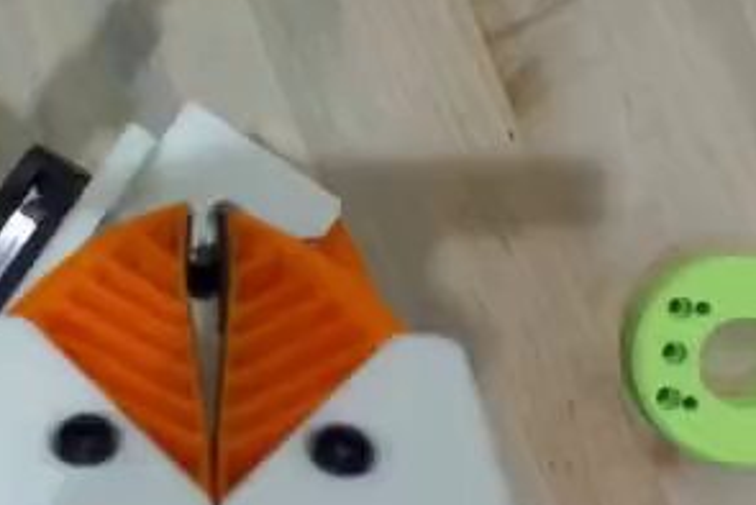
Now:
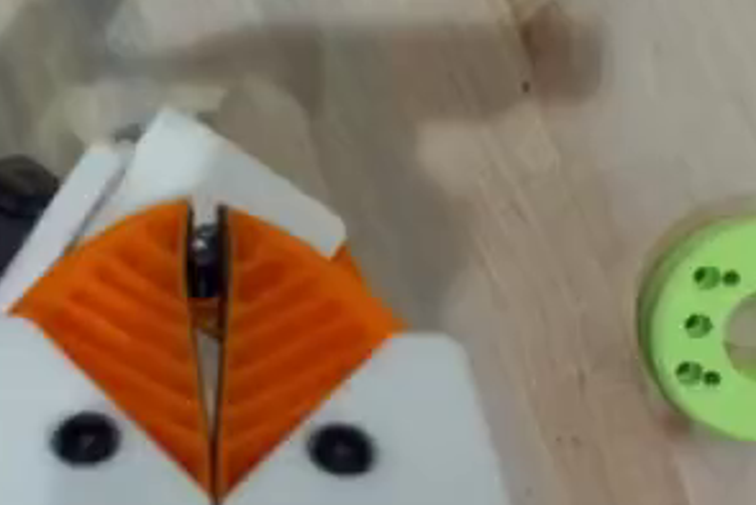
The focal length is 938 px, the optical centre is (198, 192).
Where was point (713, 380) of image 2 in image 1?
[691, 404]
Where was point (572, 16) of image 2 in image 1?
[551, 74]
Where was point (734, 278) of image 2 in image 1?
[705, 308]
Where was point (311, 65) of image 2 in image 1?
[317, 111]
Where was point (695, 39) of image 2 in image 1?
[661, 94]
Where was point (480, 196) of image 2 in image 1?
[472, 233]
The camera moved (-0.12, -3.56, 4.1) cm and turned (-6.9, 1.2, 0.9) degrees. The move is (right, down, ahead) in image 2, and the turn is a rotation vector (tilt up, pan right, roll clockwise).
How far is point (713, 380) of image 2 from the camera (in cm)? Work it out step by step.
In image 1: (691, 404)
Lens distortion: small
Corrected for the turn = (691, 404) rotated by (6.9, -1.2, -0.9) degrees = (659, 279)
Disparity in y = 279 - 380 = -101 px
Pixels from centre = 279 - 192 = 87 px
Depth = (focal length × move down - pixels from centre × move ahead) / disparity = (938 × (-3.56) - 87 × 4.1) / (-101) = (-3339.28 - 356.7) / (-101) = -3695.98 / (-101) = 36.6 cm
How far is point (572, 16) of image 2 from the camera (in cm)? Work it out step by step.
In image 1: (551, 74)
Lens distortion: small
Corrected for the turn = (551, 74) rotated by (6.9, -1.2, -0.9) degrees = (534, -47)
Disparity in y = -47 - 16 = -63 px
Pixels from centre = -47 - 192 = -239 px
Depth = (focal length × move down - pixels from centre × move ahead) / disparity = (938 × (-3.56) - (-239) × 4.1) / (-63) = (-3339.28 - (-979.9)) / (-63) = -2359.38 / (-63) = 37.5 cm
